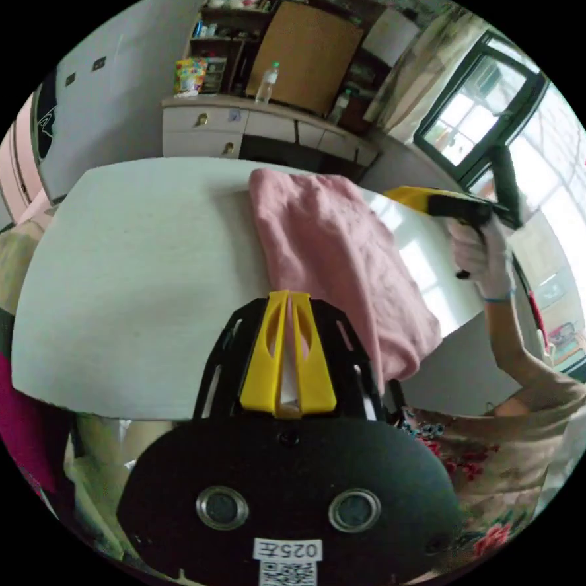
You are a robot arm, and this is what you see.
Question: I wonder if pixel (x=246, y=394) is further away from the camera than pixel (x=170, y=239). Reply YES or NO.
Answer: NO

Question: Checking: how far is pixel (x=137, y=213) from my camera right now?
Answer: 18.5 centimetres

Question: Tell me the distance from the viewpoint to pixel (x=406, y=256).
Answer: 35.5 centimetres

Question: I'd like the distance from the camera to pixel (x=236, y=273).
Answer: 20.0 centimetres

